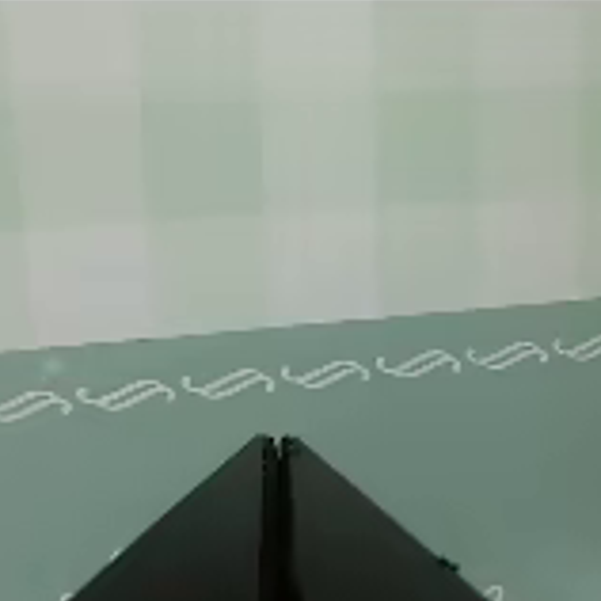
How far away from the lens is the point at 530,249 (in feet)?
1.11

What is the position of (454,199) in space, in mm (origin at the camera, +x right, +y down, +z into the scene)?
(55, -36, 330)

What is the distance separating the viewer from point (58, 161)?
11.65 inches

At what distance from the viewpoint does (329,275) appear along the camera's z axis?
1.056ft

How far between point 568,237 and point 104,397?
0.18 m

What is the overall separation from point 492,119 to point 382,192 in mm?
49

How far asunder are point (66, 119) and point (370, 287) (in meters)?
0.12

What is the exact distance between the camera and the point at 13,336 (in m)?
0.30

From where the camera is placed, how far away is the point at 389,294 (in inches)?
12.93

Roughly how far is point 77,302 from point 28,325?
0.058 ft

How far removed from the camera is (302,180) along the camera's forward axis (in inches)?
12.44

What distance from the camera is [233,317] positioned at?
1.035 ft

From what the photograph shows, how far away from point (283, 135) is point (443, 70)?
0.06 metres

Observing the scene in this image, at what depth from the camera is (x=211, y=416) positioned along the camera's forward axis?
12.49 inches

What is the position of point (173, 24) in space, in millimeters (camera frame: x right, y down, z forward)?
(-41, -90, 300)

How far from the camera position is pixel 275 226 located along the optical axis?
1.035 ft

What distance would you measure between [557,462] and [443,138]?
132mm

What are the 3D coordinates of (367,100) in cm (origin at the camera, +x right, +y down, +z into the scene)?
(2.3, -6.9, 31.8)
